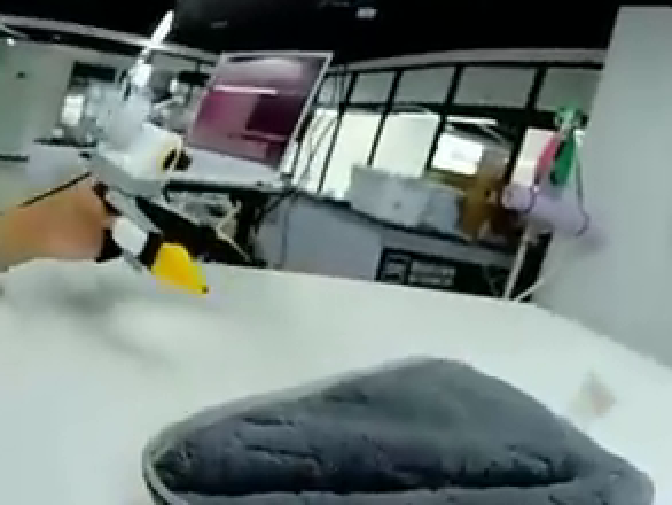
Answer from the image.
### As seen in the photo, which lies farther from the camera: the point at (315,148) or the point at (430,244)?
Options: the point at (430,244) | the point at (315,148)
the point at (315,148)

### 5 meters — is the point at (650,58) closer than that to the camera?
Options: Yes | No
Yes

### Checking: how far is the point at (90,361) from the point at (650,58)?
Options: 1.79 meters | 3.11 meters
3.11 meters

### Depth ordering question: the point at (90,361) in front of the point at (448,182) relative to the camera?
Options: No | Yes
Yes

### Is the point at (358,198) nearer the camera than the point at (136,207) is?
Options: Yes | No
No

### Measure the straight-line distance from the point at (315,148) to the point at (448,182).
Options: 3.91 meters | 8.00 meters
3.91 meters

